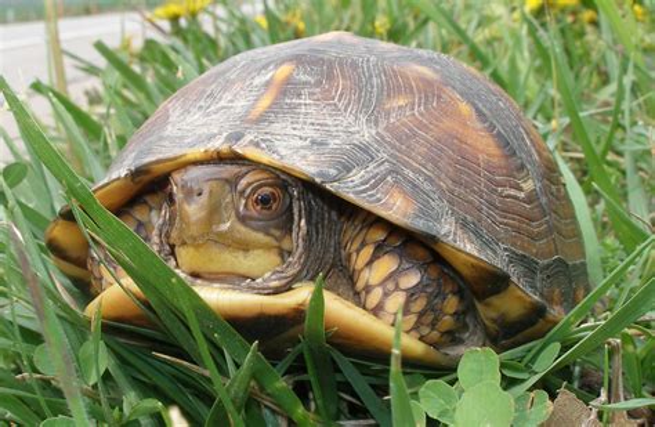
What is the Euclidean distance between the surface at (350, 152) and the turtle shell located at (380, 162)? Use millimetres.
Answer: 8
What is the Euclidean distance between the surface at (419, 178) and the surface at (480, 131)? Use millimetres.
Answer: 33
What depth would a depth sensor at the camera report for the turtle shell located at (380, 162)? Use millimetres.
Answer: 328
